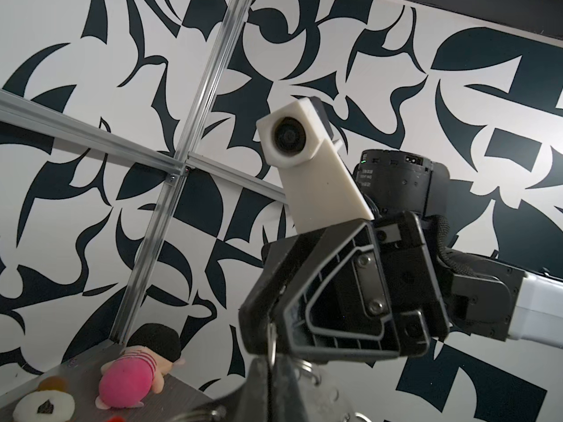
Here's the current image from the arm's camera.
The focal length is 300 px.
The depth of the point at x=250, y=222 is 73.0 centimetres.
The range from the camera to the point at x=478, y=108 is 67.2 centimetres.
Measured in 3D, the distance from the point at x=227, y=34 to the point at x=72, y=365 is 76.8 centimetres.
Of the point at x=72, y=365 and the point at x=227, y=34, the more distant from the viewpoint is the point at x=227, y=34.
From where the picture was taken, the point at x=131, y=388 is about 52.7 centimetres away.
In camera coordinates, the point at x=247, y=149 has a depth of 74.0 centimetres.
